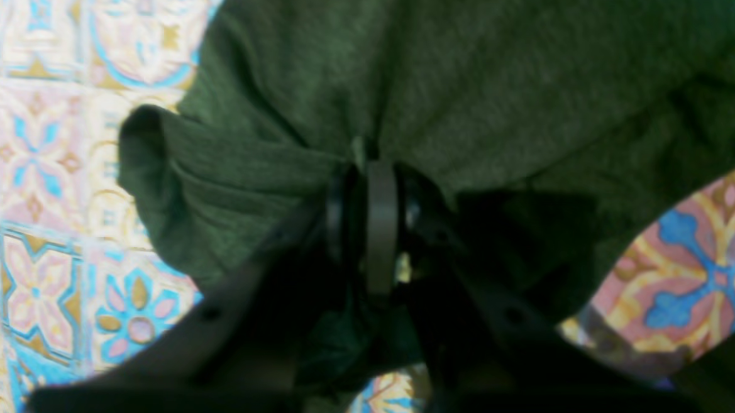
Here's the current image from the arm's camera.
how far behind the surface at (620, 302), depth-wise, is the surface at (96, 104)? ~6.3cm
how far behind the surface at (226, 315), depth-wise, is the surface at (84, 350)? ~15.3cm
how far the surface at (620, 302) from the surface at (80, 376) ~30.5cm
